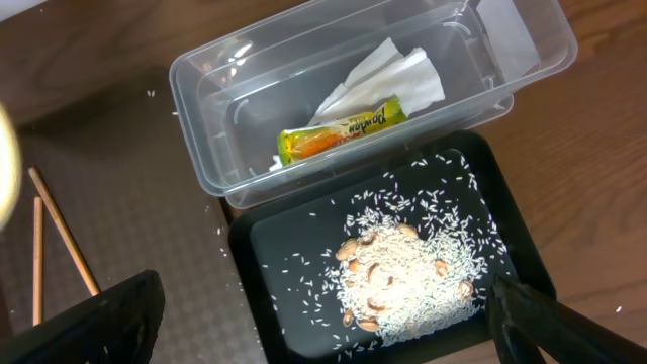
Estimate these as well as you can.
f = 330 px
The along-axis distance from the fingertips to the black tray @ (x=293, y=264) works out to 0.209 metres.
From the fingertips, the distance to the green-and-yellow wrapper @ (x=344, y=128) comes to 0.253 metres.
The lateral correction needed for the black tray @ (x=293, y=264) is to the left.
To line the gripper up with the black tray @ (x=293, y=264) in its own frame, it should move 0.030 metres to the left and 0.155 metres down.
